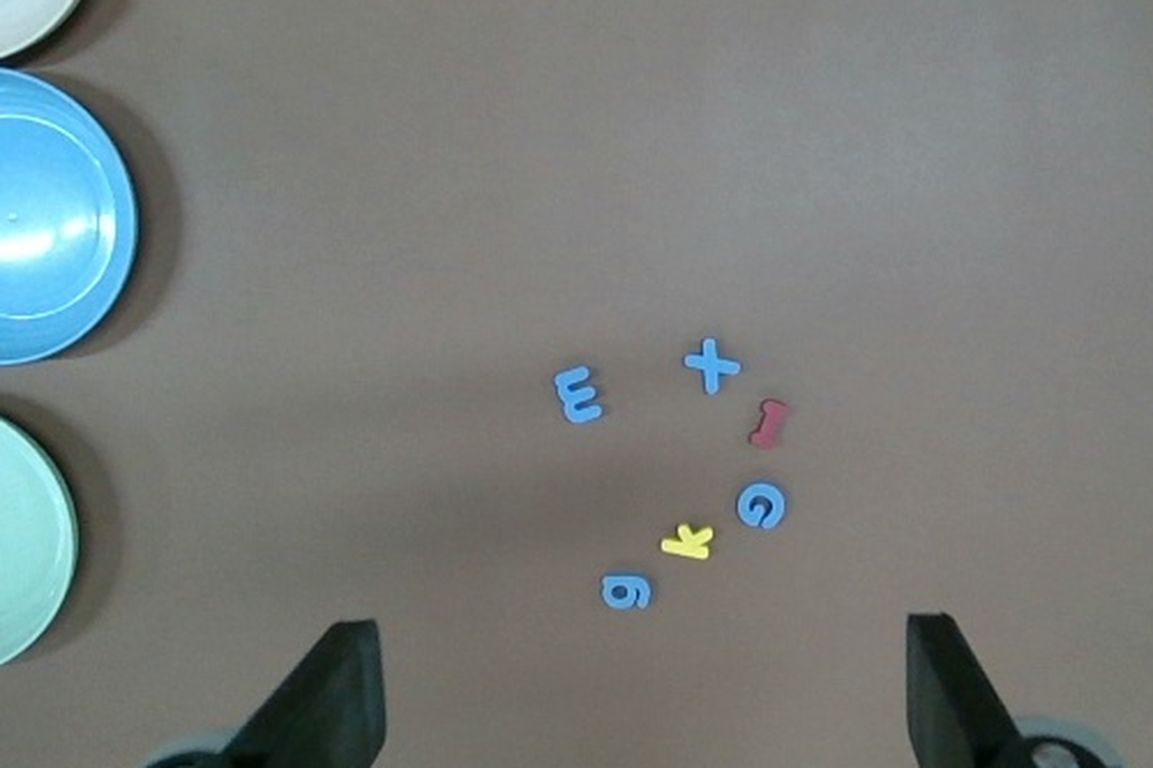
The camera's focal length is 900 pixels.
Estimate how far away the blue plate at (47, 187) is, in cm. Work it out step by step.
Actual size ≈ 17.9 cm
Edge pixels: (50, 86), (50, 354)
Size in the image = 354 − 86 = 268 px
Depth = focal length × actual size ÷ size in the image = 900 × 17.9 ÷ 268 = 60.1 cm
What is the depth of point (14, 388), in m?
0.62
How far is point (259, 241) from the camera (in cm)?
61.2
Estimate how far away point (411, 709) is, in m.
0.64
